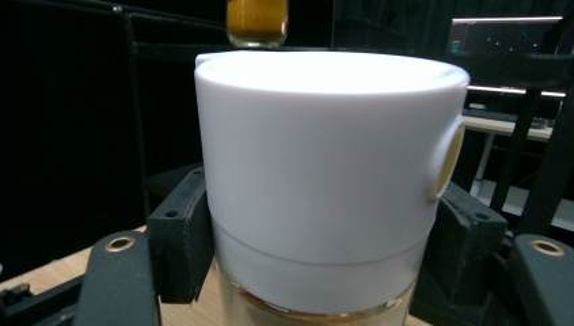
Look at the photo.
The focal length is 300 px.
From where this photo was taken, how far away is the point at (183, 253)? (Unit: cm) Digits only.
6.9
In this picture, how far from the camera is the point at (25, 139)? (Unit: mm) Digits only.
823
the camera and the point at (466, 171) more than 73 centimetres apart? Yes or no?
Yes
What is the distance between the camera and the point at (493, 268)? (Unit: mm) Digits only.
67
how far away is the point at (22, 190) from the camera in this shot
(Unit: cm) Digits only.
84.5
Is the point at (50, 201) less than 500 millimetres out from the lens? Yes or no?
No
